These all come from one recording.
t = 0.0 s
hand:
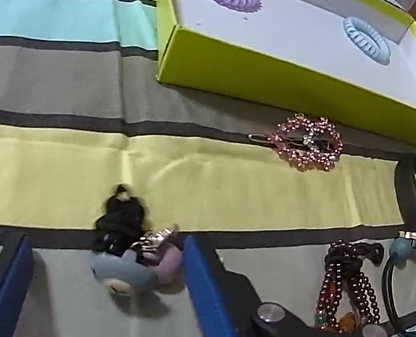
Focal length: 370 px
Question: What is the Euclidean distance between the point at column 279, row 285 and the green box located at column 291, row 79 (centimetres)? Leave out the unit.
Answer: 9.8

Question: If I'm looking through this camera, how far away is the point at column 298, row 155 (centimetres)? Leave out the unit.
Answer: 18.5

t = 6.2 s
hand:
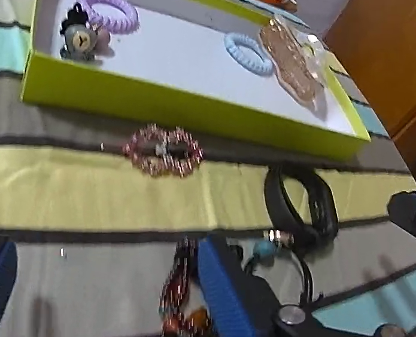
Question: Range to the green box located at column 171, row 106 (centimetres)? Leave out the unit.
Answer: 20.9

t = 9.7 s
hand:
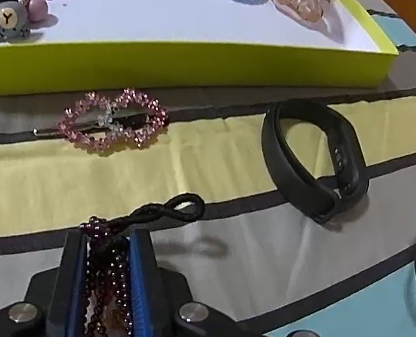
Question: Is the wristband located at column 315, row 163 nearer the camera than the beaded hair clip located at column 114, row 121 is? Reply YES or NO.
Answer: NO

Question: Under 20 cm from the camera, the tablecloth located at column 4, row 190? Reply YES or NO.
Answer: YES

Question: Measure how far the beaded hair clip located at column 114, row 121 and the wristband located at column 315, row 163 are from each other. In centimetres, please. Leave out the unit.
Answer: 10.4

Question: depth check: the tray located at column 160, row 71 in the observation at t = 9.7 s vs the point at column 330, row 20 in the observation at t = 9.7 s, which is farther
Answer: point at column 330, row 20 in the observation at t = 9.7 s

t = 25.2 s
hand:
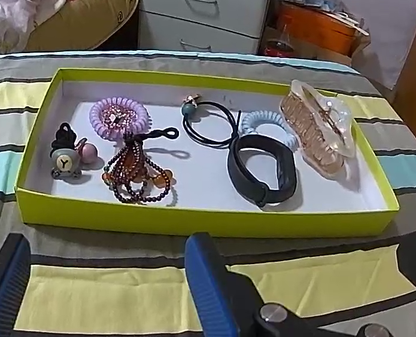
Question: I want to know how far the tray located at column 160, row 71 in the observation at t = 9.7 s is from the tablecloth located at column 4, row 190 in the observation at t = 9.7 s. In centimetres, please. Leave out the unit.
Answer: 9.1

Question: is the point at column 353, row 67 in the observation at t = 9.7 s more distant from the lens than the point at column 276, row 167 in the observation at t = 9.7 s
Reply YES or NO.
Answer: YES

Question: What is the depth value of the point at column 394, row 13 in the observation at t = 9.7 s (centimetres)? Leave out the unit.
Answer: 34.3

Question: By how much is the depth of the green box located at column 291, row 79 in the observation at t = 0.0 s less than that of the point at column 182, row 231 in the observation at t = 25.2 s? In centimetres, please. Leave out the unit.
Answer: 5.6

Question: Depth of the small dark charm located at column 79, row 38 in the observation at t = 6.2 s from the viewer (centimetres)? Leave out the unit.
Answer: 20.4

